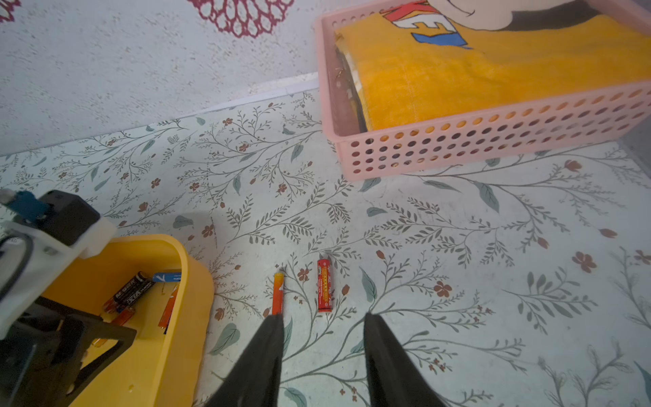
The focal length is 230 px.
Q: How much farther forward along the approach axis is the orange battery at (279, 277) than the fingertips? Measure in cm.
A: I'd say 12.0 cm.
Q: Can you tell how far the red battery at (324, 283) is from the camera? Measure in cm.
A: 22.8 cm.
Q: What lateral offset do the fingertips have to make up to be aligned with the blue battery at (161, 277)? Measure in cm.
A: It comes to 19.0 cm to the left.
Q: Determine if the orange battery at (279, 277) is positioned left of the end effector.
A: Yep
Q: Would the blue battery at (161, 277) remain out ahead of the end effector after it moves 8.4 cm forward?
A: Yep
